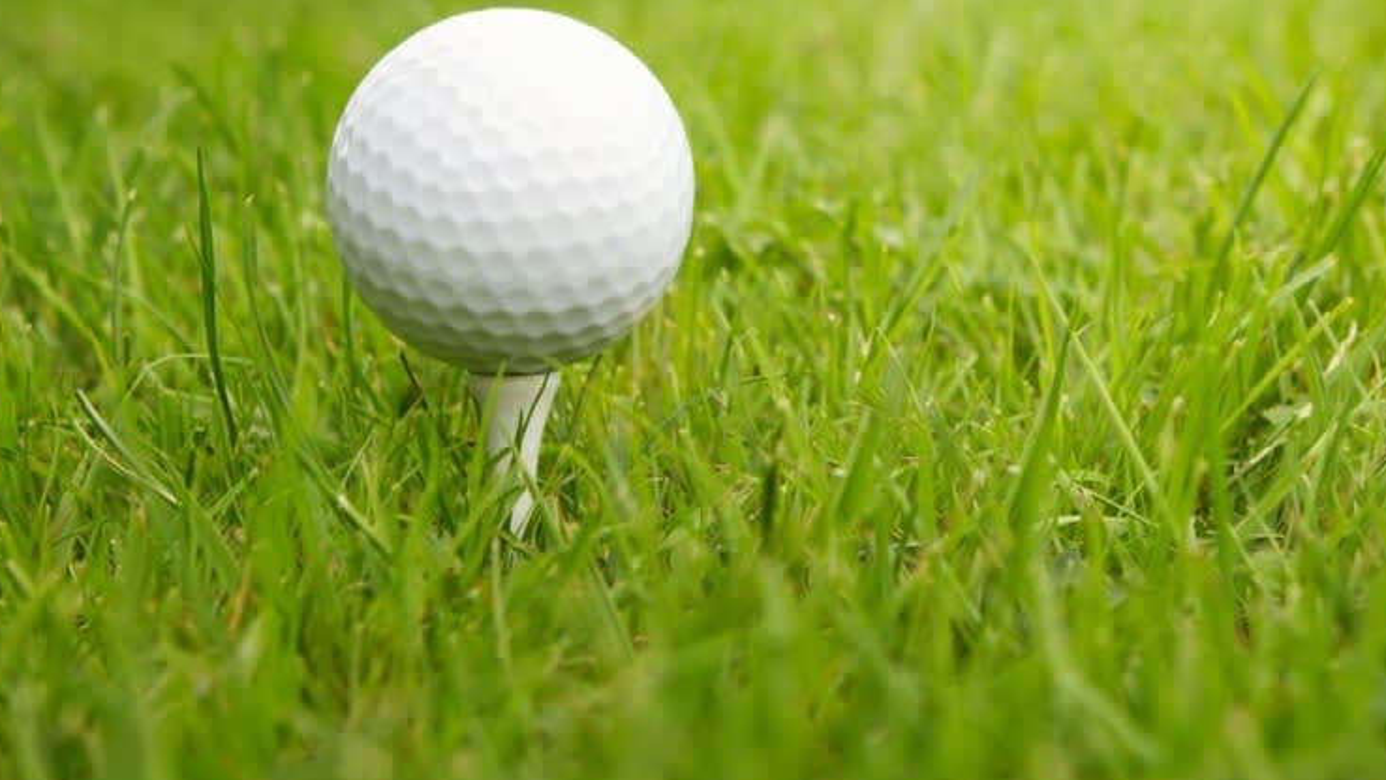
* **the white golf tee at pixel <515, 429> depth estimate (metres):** 0.242
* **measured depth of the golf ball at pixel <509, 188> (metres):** 0.239
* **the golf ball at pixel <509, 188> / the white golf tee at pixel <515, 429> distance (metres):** 0.029
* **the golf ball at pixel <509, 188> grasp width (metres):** 0.043
